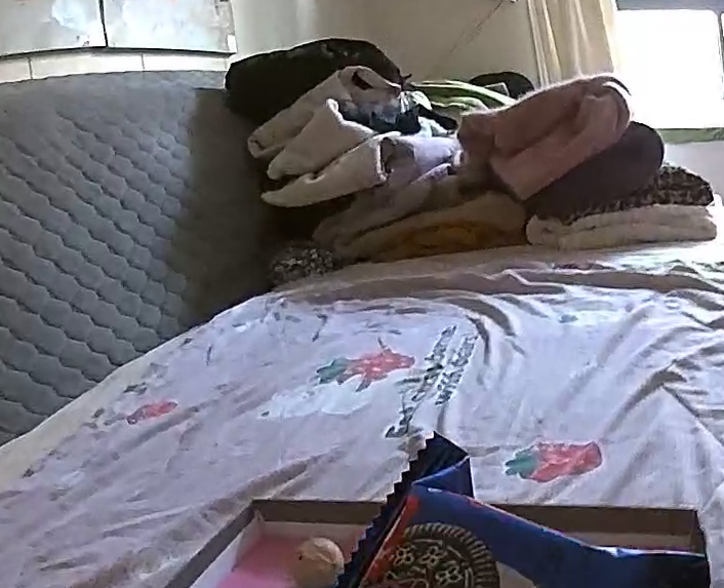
Q: Let me know the depth of the surface at (34, 75).
A: The distance between the lens and the surface at (34, 75) is 125.5 cm.
Q: Depth reading at the surface at (179, 84)?
A: Relative to the camera, the surface at (179, 84) sits at a depth of 144.8 cm.
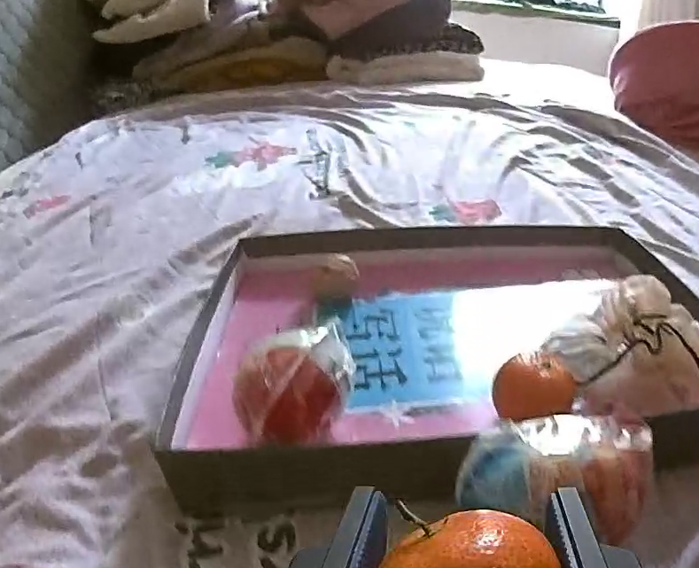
Q: Let me know the depth of the surface at (565, 327).
A: The distance between the lens and the surface at (565, 327) is 28.5 cm.
Q: Depth reading at the surface at (95, 503)?
A: Relative to the camera, the surface at (95, 503) sits at a depth of 23.1 cm.
